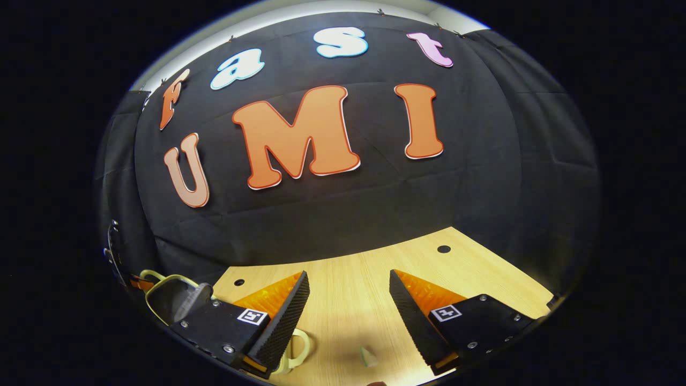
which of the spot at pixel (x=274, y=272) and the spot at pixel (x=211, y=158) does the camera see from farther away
It would be the spot at pixel (x=274, y=272).
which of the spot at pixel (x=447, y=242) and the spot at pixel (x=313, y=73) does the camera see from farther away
It would be the spot at pixel (x=447, y=242).
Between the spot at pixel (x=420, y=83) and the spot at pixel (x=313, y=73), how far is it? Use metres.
Straight line: 0.36 metres.
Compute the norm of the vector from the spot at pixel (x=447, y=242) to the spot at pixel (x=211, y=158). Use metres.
Approximately 0.97 metres.
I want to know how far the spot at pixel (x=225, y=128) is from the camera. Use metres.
Somewhere near 0.42 metres.
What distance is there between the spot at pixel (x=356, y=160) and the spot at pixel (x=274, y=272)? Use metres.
Somewhere around 0.59 metres.
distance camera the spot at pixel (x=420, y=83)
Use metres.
Around 0.42 metres.
